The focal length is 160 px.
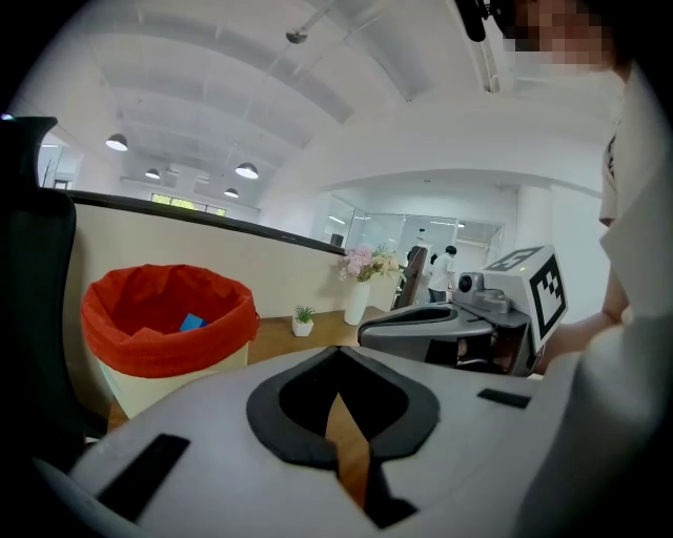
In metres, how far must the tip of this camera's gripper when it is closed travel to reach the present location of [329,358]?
0.023

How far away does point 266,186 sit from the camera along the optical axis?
4537mm

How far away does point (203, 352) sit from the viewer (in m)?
0.082

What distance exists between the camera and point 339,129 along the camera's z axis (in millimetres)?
2610

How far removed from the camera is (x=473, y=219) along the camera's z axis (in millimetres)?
2480

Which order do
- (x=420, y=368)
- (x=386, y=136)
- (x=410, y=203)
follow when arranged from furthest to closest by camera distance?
(x=410, y=203) → (x=386, y=136) → (x=420, y=368)

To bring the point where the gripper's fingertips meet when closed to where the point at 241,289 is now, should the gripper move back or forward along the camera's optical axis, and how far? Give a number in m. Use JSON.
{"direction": "forward", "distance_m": 0.077}

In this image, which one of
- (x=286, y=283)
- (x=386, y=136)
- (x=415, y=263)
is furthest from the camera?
(x=386, y=136)

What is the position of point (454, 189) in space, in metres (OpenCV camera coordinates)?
(2.398, -1.593, 2.582)

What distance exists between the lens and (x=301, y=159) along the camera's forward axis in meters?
3.519

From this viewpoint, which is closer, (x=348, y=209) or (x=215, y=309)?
(x=215, y=309)

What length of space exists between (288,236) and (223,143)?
4.779m

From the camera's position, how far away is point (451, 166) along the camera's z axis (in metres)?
1.278

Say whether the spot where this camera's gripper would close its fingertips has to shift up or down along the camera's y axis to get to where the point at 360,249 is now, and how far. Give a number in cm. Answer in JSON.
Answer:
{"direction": "up", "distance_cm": 12.0}

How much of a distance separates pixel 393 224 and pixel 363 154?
6.674 ft

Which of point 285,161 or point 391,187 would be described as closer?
point 391,187

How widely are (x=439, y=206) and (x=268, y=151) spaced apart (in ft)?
14.579

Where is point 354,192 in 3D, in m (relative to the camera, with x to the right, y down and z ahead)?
(0.449, -1.855, 3.668)

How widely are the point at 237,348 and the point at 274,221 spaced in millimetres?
4669

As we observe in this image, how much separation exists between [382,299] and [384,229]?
10.959 feet

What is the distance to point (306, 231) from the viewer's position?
3.378 metres

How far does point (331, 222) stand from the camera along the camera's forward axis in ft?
12.529

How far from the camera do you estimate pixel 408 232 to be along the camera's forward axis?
3.514 m

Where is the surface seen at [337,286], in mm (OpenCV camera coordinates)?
(2, 79, 670)

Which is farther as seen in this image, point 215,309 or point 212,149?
point 212,149

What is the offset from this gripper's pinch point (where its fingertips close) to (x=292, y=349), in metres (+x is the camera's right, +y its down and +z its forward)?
(-0.119, 0.155, 0.259)

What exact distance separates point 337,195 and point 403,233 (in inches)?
73.98
